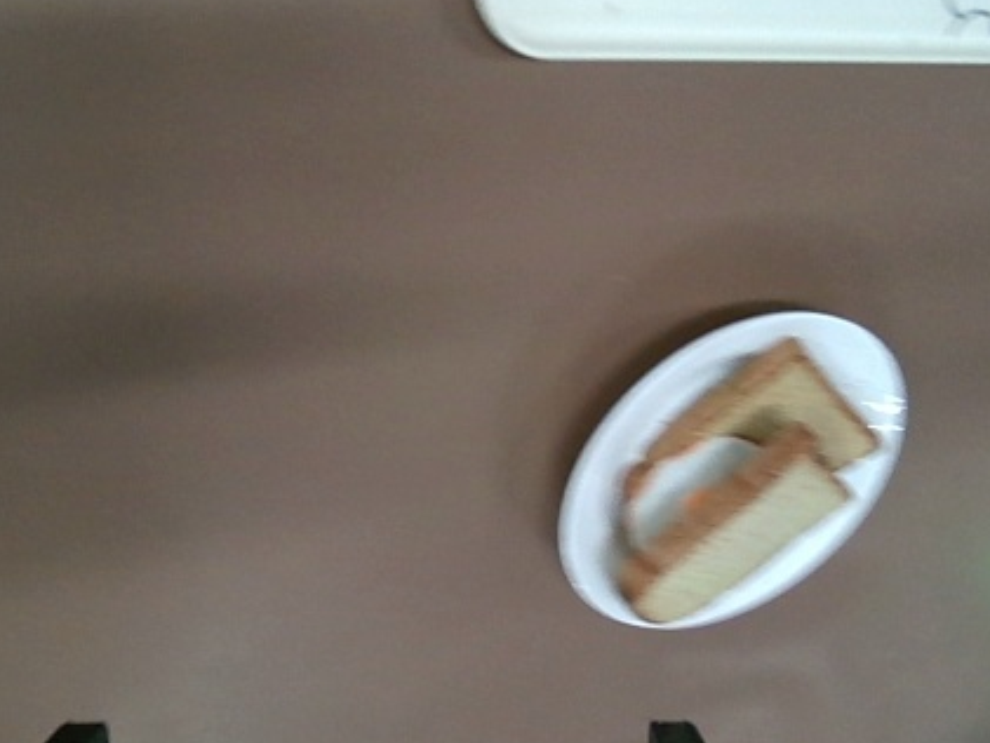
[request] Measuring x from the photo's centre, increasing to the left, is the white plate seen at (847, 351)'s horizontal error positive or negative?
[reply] Negative.
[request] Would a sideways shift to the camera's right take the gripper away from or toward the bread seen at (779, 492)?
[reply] Toward.
